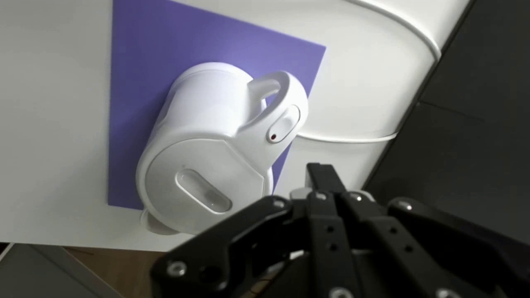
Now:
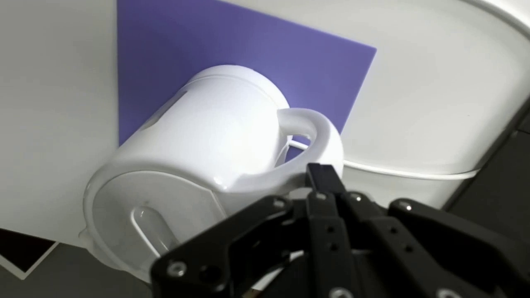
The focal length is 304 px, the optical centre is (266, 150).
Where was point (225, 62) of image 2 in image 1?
[206, 60]
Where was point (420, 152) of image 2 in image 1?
[358, 123]
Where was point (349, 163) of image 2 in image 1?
[308, 136]
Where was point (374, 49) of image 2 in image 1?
[324, 47]
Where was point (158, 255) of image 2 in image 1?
[194, 207]
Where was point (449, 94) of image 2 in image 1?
[375, 78]
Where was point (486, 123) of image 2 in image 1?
[399, 98]
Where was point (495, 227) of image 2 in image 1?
[410, 173]
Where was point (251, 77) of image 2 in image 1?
[230, 68]
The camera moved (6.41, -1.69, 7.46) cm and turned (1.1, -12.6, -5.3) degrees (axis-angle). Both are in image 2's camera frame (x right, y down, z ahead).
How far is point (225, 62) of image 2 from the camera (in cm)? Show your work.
Same point in image 1: (206, 60)
Lens distortion: small
With the camera's turn undone = (206, 60) rotated by (-1.1, 12.6, 5.3) degrees = (282, 66)
Shift in x = 282 - 225 = 57 px
Pixels from centre = 282 - 266 = 16 px
Depth = (focal length * move right - pixels from centre * move ahead) / shift = (304 * 6.41 - 16 * 7.46) / 57 = (1948.64 - 119.36) / 57 = 1829.28 / 57 = 32.1 cm
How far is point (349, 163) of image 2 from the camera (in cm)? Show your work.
Same point in image 1: (308, 136)
Lens distortion: small
With the camera's turn undone = (308, 136) rotated by (-1.1, 12.6, 5.3) degrees = (380, 149)
Shift in x = 380 - 349 = 31 px
Pixels from centre = 380 - 266 = 114 px
Depth = (focal length * move right - pixels from centre * move ahead) / shift = (304 * 6.41 - 114 * 7.46) / 31 = (1948.64 - 850.44) / 31 = 1098.2 / 31 = 35.4 cm
